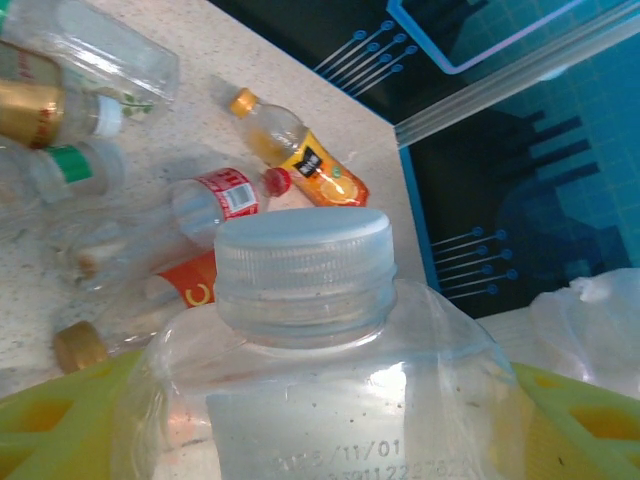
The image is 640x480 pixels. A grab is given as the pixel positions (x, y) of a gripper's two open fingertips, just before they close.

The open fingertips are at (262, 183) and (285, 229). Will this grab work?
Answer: No

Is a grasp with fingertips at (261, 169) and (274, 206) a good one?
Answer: Yes

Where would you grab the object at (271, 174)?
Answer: [[259, 167], [274, 208]]

